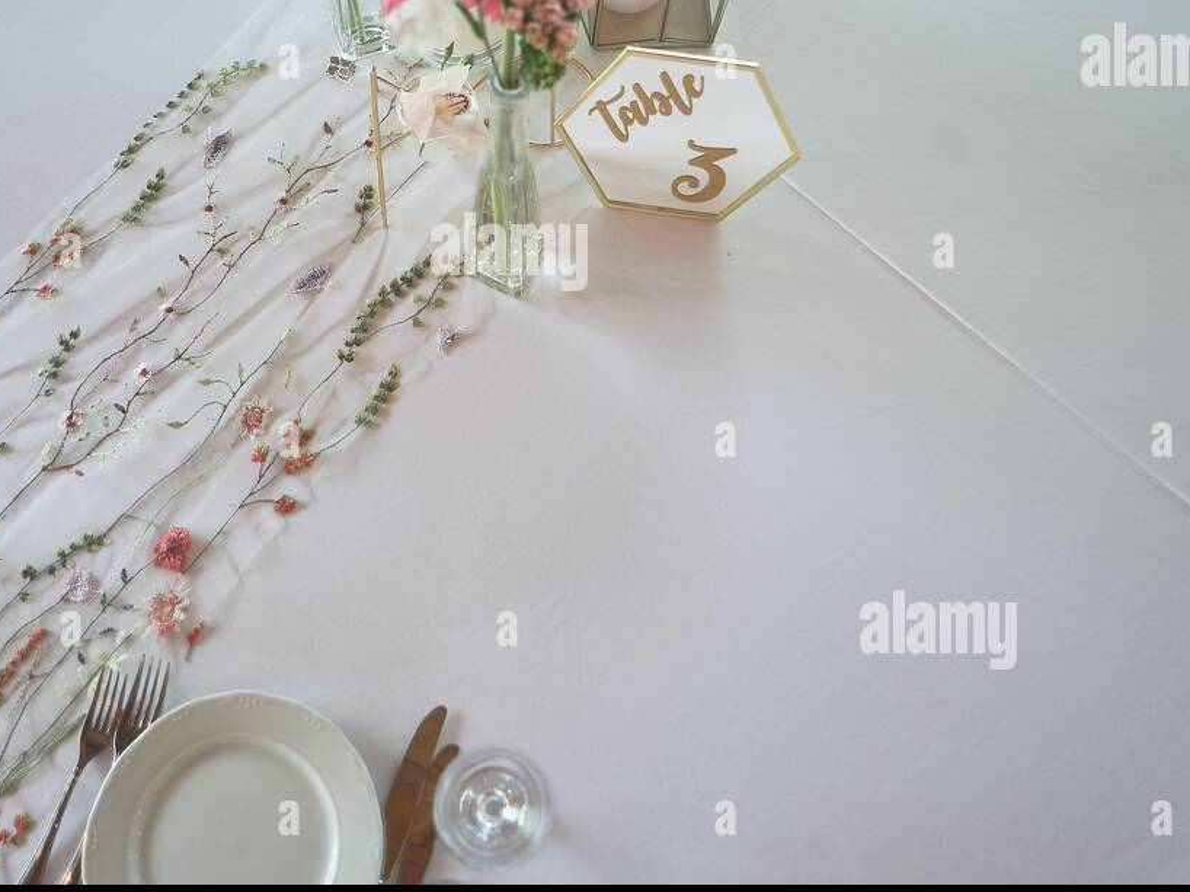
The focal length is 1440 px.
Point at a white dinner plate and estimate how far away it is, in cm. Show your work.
Position in the image: (237, 802)
Endpoints: (90, 811), (377, 795)
Size in the image = sqrt((377 - 90)^2 + (811 - 795)^2) = 287 px
Actual size: about 22.0 cm
Depth = focal length * actual size / size in the image = 1440 * 22.0 / 287 = 110.4 cm
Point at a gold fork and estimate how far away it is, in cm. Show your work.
Position in the image: (131, 725)
Endpoints: (67, 883), (157, 659)
Size in the image = sqrt((157 - 67)^2 + (883 - 659)^2) = 241 px
Actual size: about 19.2 cm
Depth = focal length * actual size / size in the image = 1440 * 19.2 / 241 = 114.7 cm
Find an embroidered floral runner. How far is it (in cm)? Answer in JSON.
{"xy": [109, 447], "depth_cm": 123.6}
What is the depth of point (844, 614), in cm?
116.9
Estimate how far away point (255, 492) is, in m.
1.218
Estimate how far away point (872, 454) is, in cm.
121.9
